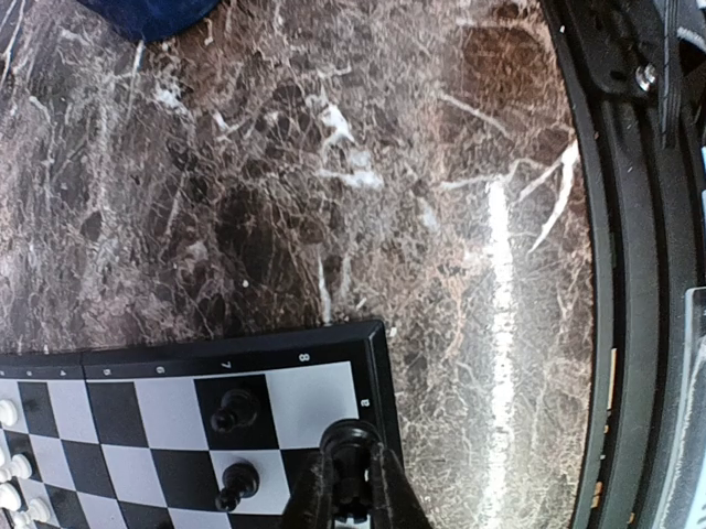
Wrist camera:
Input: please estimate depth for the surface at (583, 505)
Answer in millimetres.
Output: Around 134 mm
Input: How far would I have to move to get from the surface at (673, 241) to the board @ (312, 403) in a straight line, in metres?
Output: Around 0.183 m
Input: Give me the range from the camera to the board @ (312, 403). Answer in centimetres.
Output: Around 13.5 cm
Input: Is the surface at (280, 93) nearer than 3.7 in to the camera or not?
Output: No
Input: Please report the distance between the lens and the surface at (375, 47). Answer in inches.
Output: Around 6.1 in
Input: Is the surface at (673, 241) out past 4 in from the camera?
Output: Yes
